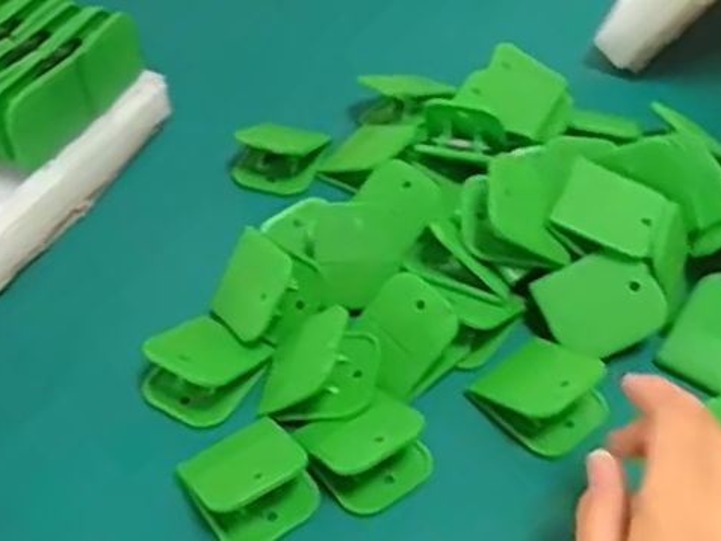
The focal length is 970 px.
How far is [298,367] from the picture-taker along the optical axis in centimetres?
44.8

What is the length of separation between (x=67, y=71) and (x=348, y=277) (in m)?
0.204

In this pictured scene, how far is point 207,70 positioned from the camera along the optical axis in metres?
1.097

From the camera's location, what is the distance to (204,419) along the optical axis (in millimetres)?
463

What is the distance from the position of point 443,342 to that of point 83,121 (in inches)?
10.42

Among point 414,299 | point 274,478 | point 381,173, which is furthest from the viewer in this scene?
point 381,173

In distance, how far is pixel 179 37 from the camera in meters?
1.107

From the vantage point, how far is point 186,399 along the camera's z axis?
1.536 feet

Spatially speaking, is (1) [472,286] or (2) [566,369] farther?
(1) [472,286]

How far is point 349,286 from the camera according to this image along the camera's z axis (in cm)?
48.8

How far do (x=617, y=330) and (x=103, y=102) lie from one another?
0.328 meters

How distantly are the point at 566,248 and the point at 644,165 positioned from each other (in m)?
0.068

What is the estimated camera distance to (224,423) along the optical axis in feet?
1.506

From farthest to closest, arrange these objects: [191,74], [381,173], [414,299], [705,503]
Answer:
[191,74] → [381,173] → [414,299] → [705,503]

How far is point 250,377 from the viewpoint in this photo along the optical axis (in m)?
0.471

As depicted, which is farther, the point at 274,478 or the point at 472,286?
the point at 472,286

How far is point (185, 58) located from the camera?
110.9 centimetres

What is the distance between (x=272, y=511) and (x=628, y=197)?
232mm

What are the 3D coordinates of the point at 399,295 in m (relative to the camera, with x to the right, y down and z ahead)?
(0.019, 0.012, 0.472)

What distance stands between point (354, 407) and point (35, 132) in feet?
0.806

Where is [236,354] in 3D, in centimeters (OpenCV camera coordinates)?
(-6.0, 4.0, 46.8)

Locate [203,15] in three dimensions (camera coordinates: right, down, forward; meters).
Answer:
(-0.177, -0.287, 1.093)

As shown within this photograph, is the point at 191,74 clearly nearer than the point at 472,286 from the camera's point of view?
No
